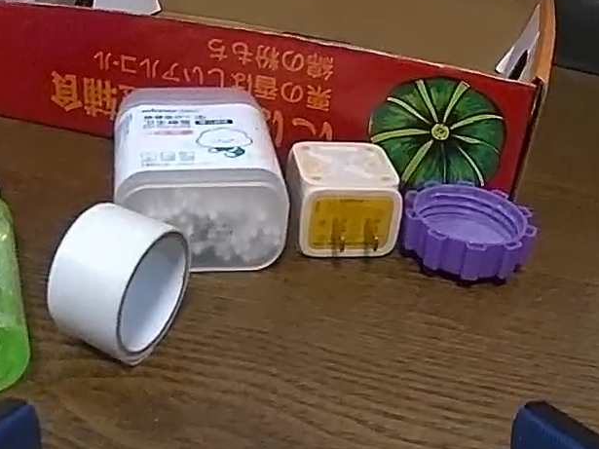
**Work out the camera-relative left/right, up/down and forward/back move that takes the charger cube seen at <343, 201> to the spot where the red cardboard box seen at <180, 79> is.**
left by 70 mm, up by 60 mm, forward by 60 mm

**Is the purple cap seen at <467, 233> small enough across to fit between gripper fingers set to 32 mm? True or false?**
false

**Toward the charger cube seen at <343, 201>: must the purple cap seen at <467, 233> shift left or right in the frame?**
left

